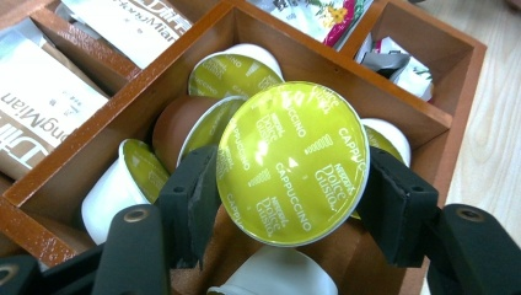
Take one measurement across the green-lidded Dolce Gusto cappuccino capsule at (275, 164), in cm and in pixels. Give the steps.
Real span ≈ 4.3 cm
Edges: (218, 164), (369, 164)
Span in the image = 369 − 218 = 151 px
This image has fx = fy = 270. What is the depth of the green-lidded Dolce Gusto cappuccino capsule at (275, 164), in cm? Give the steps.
Depth = focal length × real span / span in the image = 270 × 4.3 / 151 = 7.7 cm
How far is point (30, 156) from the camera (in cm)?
10.5
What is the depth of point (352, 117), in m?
0.070
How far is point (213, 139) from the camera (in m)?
0.111
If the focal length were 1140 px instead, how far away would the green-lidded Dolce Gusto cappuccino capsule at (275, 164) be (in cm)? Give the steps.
Depth = focal length × real span / span in the image = 1140 × 4.3 / 151 = 32.5 cm
